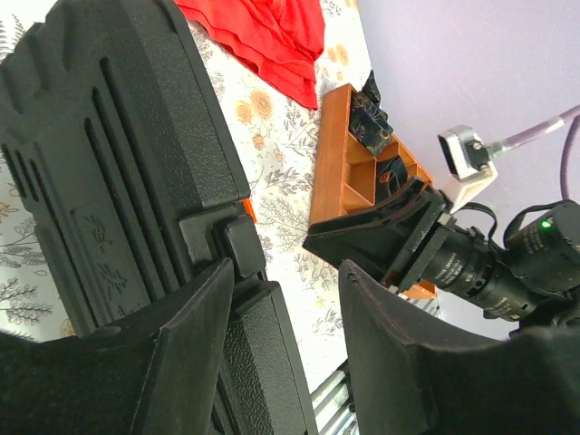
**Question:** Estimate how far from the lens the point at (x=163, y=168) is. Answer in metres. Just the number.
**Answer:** 0.137

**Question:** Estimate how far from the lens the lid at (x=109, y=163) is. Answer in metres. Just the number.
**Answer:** 0.150

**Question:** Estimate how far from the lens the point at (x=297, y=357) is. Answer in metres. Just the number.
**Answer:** 0.168

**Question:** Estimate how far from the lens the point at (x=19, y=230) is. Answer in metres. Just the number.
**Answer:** 0.236

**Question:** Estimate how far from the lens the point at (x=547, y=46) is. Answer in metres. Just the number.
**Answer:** 0.600

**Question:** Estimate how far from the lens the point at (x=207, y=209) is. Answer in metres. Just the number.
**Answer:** 0.144

